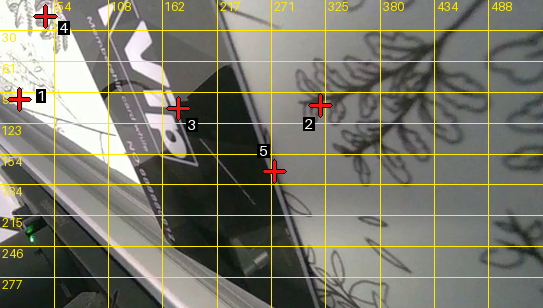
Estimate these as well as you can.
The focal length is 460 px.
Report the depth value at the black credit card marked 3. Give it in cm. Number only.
7.2
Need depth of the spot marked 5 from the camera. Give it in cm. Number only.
6.2
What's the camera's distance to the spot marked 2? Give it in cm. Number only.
5.0
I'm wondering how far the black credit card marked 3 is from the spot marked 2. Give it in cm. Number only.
2.9
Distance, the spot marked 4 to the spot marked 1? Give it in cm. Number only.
9.1
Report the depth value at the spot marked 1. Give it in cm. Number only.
17.8
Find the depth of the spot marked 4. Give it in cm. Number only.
10.3
